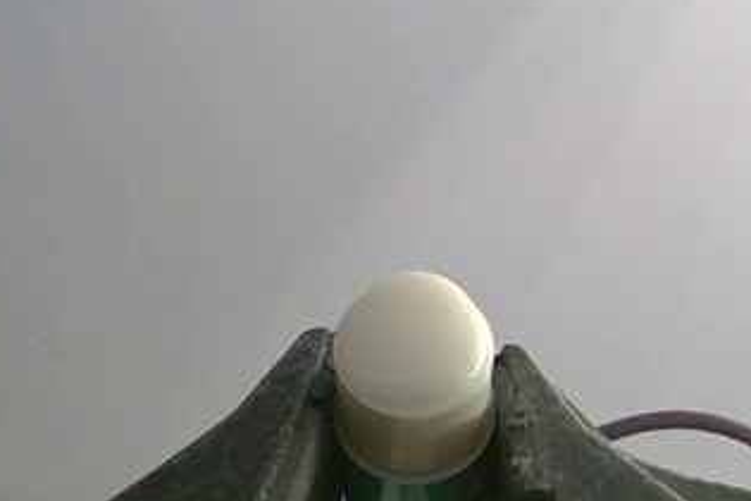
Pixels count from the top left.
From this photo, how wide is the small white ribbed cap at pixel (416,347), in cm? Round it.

Roughly 2 cm.

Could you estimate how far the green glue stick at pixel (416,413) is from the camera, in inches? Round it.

Close to 5 in.

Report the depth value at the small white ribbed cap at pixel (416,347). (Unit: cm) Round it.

Depth: 12 cm.

